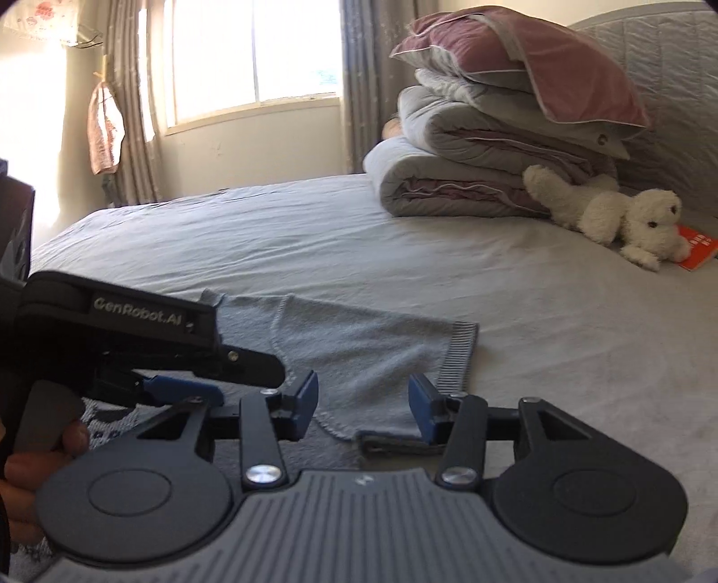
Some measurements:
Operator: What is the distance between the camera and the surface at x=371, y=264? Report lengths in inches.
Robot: About 17.3 inches.
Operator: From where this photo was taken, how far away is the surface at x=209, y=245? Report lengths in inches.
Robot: About 23.1 inches.
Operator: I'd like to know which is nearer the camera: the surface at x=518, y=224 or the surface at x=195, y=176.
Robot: The surface at x=518, y=224.
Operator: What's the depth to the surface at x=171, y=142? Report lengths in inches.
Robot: About 80.4 inches.
